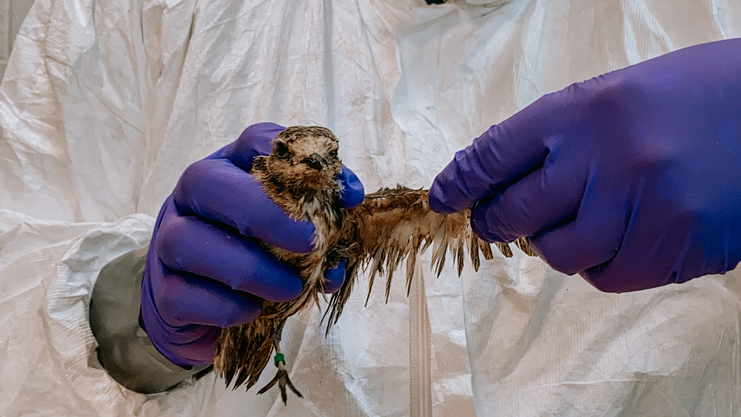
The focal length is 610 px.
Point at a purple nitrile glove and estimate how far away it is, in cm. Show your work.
Pixel: (224, 250)
Endpoints: (161, 352), (284, 127)
Span in the image = √((284 - 161)² + (352 - 127)²) = 256 px
True span ≈ 10.5 cm
Distance = focal length × true span / span in the image = 610 × 10.5 / 256 = 25.0 cm
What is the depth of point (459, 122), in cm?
36.2
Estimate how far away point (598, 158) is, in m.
0.218
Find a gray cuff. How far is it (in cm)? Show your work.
Pixel: (128, 332)
Endpoints: (106, 265), (153, 392)
Span in the image = √((153 - 106)² + (392 - 265)²) = 135 px
True span ≈ 6.6 cm
Distance = focal length × true span / span in the image = 610 × 6.6 / 135 = 29.8 cm
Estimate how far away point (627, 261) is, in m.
0.219
